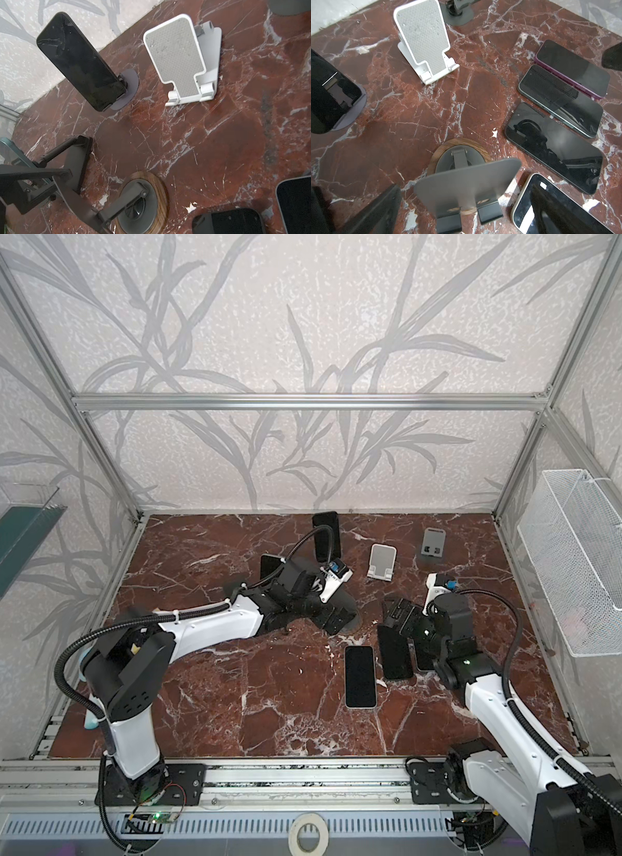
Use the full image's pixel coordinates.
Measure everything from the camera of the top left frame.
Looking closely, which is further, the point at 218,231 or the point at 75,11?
the point at 75,11

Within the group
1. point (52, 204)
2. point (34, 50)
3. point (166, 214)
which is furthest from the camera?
point (34, 50)

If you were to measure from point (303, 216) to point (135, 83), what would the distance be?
308 millimetres

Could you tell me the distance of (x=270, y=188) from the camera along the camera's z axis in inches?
7.71

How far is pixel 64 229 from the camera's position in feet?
1.11

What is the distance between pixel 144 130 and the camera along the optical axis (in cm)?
32.6

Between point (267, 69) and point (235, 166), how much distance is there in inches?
4.54

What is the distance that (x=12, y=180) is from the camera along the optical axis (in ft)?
0.67

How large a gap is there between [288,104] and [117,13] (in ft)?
1.42

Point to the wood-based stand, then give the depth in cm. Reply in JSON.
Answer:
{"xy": [139, 210], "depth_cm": 25.5}

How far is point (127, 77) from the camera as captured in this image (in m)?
0.41

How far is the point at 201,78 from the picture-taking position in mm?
275

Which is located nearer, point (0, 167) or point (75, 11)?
point (0, 167)

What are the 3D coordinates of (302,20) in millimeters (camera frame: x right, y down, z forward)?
(167, -101, 252)

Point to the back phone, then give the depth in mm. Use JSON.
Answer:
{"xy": [81, 62], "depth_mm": 323}

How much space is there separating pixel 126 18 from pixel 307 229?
51.3cm

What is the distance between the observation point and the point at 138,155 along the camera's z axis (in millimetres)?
311

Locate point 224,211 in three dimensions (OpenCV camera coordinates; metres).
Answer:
(0.070, 0.091, 0.200)

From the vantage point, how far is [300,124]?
0.21m
